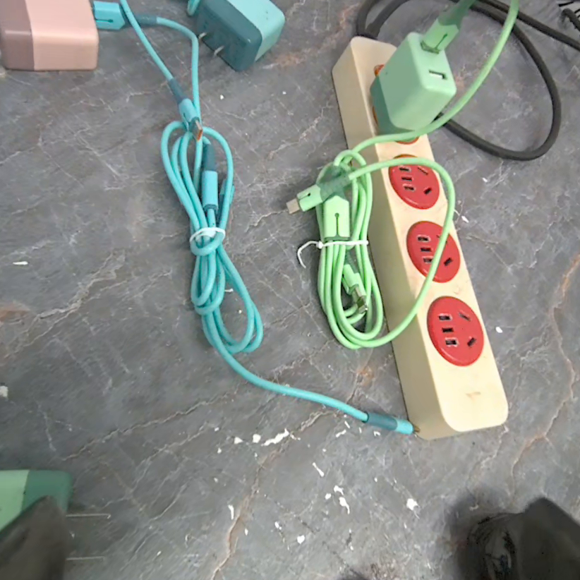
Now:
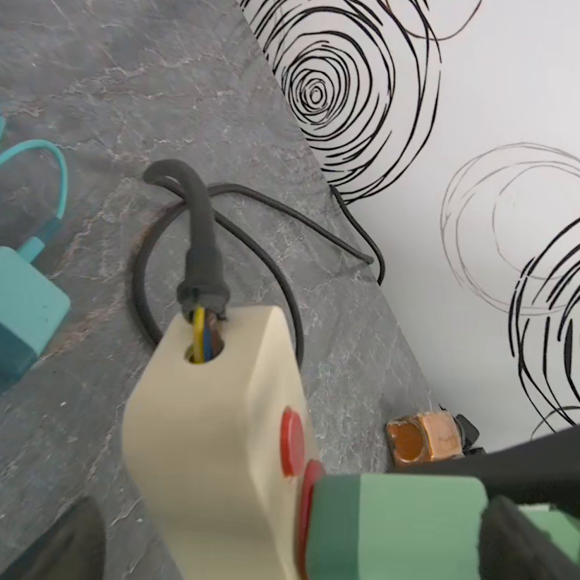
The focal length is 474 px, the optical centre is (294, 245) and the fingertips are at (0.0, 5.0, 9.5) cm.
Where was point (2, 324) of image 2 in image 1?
[247, 18]
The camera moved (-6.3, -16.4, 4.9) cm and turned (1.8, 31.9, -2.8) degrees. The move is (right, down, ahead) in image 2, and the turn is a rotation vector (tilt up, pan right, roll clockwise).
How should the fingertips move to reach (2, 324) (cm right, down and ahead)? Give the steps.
In image 1: (247, 18)
Lens distortion: small
Without the rotation = (247, 18) rotated by (-1.8, -31.9, 2.8) degrees = (-51, -26)
Disparity in y = -26 - 324 = -350 px
Pixels from centre = -26 - 245 = -271 px
Depth = (focal length * move down - pixels from centre * move ahead) / disparity = (474 * (-16.4) - (-271) * 4.9) / (-350) = (-7773.6 - (-1327.9)) / (-350) = -6445.7 / (-350) = 18.4 cm
Right of the camera ≈ -11.4 cm
Down from the camera ≈ 2.9 cm
From the fingertips = (right, down, depth) - fingertips = (-11.4, 2.9, 18.4) - (0.0, 5.0, 9.5) = (-11.4, -2.1, 8.9) cm
Between the fingers? no
